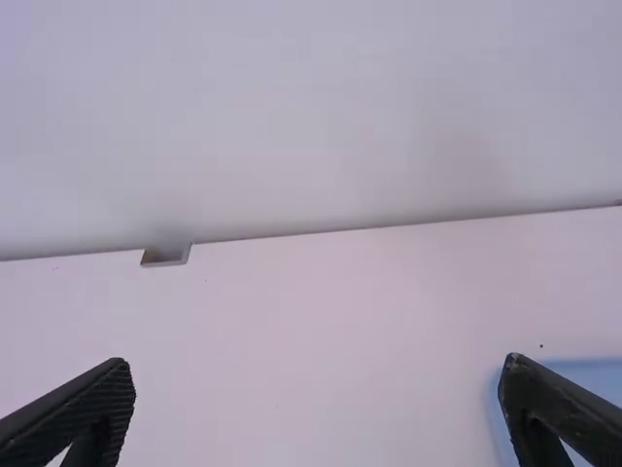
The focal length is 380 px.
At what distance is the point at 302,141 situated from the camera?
399mm

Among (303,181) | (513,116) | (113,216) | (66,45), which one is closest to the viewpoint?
(66,45)

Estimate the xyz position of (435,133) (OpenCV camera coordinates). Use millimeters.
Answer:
(127, -107, 389)

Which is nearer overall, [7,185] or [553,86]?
[553,86]

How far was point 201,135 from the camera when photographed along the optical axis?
0.396m

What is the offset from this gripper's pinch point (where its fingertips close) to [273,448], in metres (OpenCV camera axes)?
(-0.034, 0.147, 0.233)

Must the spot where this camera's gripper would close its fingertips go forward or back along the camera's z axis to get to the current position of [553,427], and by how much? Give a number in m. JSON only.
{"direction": "back", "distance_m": 0.021}

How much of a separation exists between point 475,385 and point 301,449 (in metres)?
0.162

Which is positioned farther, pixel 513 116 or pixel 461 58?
pixel 513 116

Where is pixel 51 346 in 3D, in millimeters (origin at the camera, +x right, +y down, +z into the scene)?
(-296, 123, 428)

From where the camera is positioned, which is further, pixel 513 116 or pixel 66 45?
pixel 513 116

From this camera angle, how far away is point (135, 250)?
1.661 ft

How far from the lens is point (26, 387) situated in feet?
1.311

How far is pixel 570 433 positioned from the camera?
0.227ft

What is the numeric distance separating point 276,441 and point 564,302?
0.305 m

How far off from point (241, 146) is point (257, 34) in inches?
4.60

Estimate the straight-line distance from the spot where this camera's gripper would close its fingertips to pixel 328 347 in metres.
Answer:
0.294

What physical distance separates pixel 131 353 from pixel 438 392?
0.315 metres

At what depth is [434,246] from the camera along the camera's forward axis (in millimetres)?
439

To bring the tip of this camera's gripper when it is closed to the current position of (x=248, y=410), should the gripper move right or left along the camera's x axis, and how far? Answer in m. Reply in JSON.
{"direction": "left", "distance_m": 0.060}

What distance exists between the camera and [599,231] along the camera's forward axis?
1.375 ft

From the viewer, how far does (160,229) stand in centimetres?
50.6

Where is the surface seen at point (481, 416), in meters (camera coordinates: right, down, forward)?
(0.143, 0.151, 0.319)

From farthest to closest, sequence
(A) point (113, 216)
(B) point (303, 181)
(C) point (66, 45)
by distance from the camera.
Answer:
(A) point (113, 216) → (B) point (303, 181) → (C) point (66, 45)

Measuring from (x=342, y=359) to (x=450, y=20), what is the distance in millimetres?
313

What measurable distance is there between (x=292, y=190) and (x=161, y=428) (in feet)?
0.915

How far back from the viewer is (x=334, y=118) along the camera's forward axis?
0.378 m
